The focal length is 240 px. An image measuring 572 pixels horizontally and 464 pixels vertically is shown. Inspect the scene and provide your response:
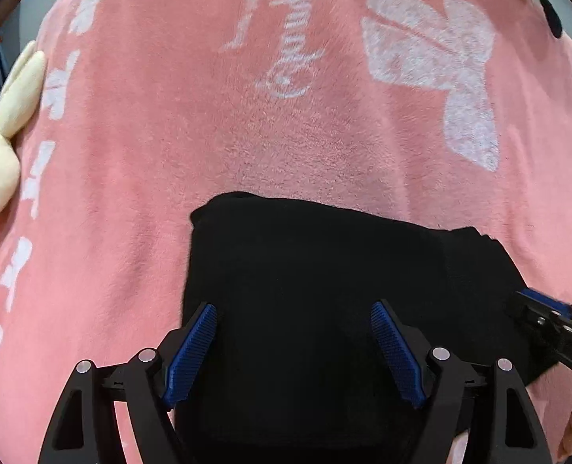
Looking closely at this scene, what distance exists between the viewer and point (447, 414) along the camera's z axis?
42 mm

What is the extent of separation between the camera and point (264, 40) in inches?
7.69

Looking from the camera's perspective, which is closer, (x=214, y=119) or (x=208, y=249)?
(x=208, y=249)

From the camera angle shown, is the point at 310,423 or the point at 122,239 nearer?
the point at 310,423

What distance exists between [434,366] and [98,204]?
0.997 feet

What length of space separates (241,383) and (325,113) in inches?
8.93

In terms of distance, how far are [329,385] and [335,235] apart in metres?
0.101

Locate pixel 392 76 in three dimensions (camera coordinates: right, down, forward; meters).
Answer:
(0.114, -0.172, 0.209)

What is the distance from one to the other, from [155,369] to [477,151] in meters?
0.356

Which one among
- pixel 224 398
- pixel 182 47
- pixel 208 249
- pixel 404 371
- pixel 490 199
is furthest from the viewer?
pixel 490 199

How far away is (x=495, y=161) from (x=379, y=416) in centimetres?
32.1

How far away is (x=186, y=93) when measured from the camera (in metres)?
0.207

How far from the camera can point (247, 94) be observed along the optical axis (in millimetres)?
209

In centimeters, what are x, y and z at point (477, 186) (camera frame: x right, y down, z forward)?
(22.9, -5.8, 22.4)

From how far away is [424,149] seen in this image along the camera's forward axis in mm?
221

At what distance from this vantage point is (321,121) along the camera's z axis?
215 millimetres

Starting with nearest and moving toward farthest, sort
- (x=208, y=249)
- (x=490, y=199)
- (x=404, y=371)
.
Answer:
(x=404, y=371)
(x=208, y=249)
(x=490, y=199)

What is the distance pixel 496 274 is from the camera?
0.161m

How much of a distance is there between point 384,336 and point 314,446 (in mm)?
64

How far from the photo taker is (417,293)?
0.149 metres

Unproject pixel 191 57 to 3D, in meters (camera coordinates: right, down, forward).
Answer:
(-0.102, -0.187, 0.198)

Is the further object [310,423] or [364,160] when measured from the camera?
[364,160]

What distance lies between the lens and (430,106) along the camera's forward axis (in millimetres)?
216
